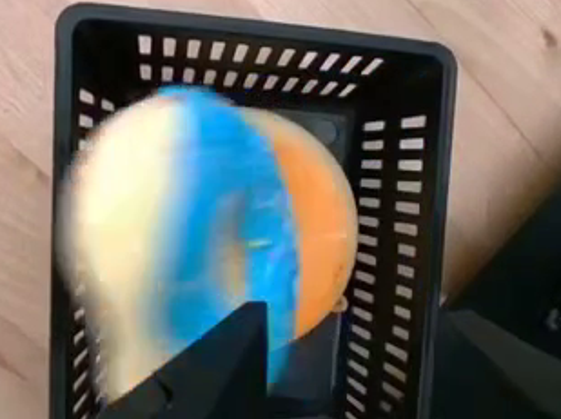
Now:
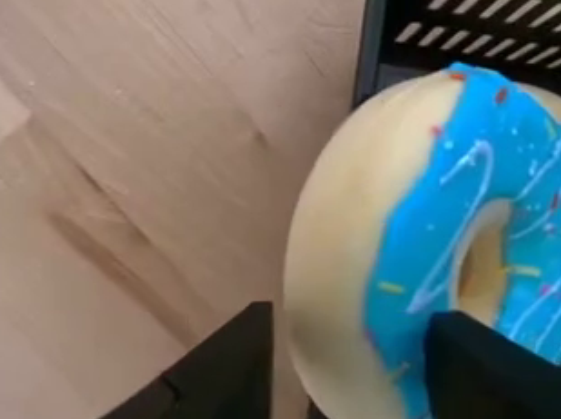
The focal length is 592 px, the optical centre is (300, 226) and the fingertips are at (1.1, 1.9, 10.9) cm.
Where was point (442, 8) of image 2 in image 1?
[152, 52]
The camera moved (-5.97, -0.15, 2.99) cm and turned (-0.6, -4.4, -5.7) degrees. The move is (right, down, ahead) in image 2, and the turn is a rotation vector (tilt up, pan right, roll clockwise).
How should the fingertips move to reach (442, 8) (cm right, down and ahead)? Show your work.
Same point in image 1: (152, 52)
Lens distortion: small
With the camera's turn undone = (152, 52) rotated by (0.6, 4.4, 5.7) degrees = (217, 36)
Parallax in x = 217 - 442 = -225 px
Pixels from centre = 217 - 300 = -83 px
Depth = (focal length * move right - pixels from centre * move ahead) / parallax = (592 * (-5.97) - (-83) * 2.99) / (-225) = (-3534.24 - (-248.17)) / (-225) = -3286.07 / (-225) = 14.6 cm
Right of the camera = (x - centre x) * depth / focal length = (442 - 300) * 14.6 / 592 = 3.5 cm
Down from the camera = (y - centre y) * depth / focal length = (8 - 226) * 14.6 / 592 = -5.4 cm
From the fingertips = (right, down, depth) - fingertips = (3.5, -5.4, 14.6) - (1.1, 1.9, 10.9) = (2.4, -7.3, 3.7) cm
Would the fingertips close on that exact spot? no
